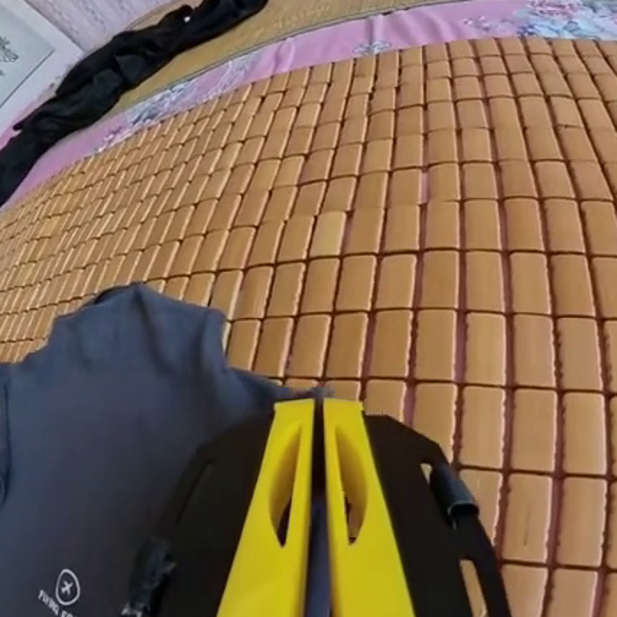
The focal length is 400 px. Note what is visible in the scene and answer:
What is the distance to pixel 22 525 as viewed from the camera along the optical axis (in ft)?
0.840

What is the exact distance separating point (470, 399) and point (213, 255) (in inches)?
8.53

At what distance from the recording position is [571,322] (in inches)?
7.23

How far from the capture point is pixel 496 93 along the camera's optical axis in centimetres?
29.9

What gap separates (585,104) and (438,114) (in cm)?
12.0

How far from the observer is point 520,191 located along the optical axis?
0.780 ft

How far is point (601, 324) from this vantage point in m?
0.179

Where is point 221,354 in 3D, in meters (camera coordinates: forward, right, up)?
(0.249, -0.055, -0.028)

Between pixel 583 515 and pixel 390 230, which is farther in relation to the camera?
pixel 390 230

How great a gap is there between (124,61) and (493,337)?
85.3 centimetres

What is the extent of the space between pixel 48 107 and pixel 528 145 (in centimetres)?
91.8

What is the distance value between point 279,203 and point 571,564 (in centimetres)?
29.9

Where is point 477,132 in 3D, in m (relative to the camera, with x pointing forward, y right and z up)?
(0.280, 0.124, 0.137)

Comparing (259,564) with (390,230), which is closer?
(259,564)

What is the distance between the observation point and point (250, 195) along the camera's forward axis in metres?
0.335

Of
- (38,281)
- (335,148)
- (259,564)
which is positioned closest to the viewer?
(259,564)

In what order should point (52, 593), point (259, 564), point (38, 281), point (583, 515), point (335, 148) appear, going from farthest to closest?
point (38, 281) → point (335, 148) → point (52, 593) → point (583, 515) → point (259, 564)

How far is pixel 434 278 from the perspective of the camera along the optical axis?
0.743 ft

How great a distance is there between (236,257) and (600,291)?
24.0 cm

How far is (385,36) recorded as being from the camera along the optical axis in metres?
0.423

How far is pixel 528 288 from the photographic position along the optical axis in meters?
0.203

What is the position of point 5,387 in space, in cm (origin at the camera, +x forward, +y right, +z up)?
(35.1, -32.0, -6.7)

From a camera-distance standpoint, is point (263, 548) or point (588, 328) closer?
point (263, 548)
